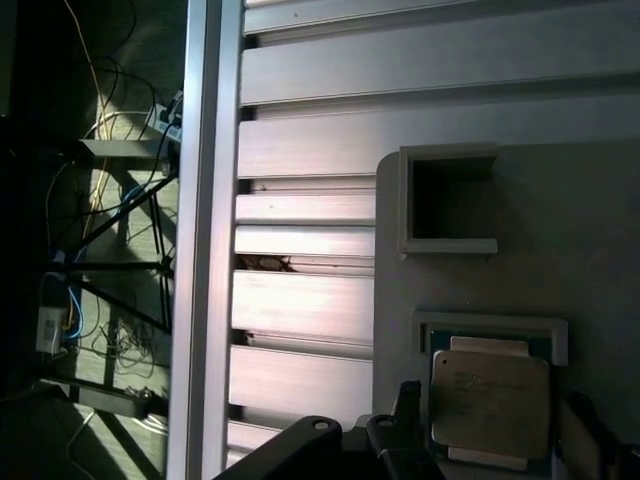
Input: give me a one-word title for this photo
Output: workbench
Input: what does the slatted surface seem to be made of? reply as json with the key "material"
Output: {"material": "metal"}
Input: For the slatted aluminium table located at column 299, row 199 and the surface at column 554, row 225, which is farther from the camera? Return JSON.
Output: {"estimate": "slatted aluminium table located at column 299, row 199"}
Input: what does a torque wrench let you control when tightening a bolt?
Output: how much torque is applied
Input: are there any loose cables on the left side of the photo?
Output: yes, there are
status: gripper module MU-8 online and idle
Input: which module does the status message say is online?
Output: the module that's online is MU-8.
